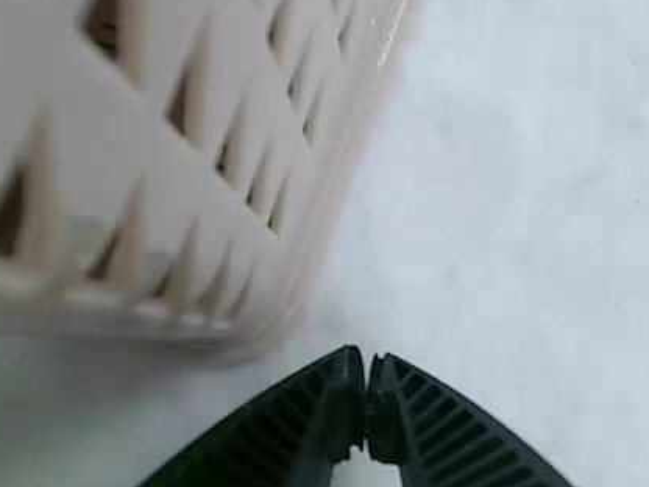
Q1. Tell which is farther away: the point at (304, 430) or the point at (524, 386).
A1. the point at (524, 386)

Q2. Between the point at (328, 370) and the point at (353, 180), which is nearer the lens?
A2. the point at (328, 370)

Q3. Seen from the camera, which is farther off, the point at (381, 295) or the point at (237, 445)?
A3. the point at (381, 295)

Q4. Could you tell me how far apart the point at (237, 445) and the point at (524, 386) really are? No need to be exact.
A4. 6 centimeters

